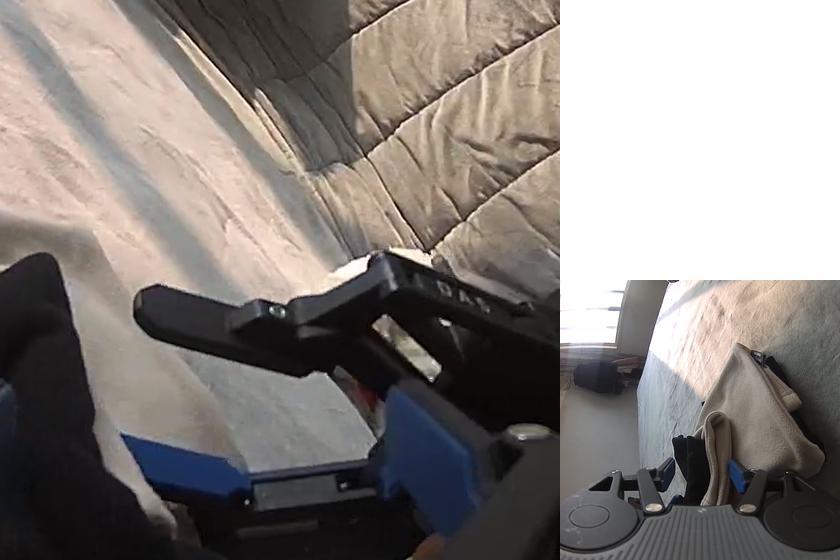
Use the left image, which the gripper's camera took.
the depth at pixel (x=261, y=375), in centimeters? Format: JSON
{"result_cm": 50.2}
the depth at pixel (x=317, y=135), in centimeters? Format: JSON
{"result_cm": 91.2}
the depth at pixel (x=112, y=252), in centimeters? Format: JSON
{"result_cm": 43.1}
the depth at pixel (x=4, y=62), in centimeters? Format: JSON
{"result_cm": 45.8}
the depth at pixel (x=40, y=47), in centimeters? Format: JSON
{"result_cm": 53.2}
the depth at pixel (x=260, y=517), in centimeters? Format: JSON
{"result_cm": 26.5}
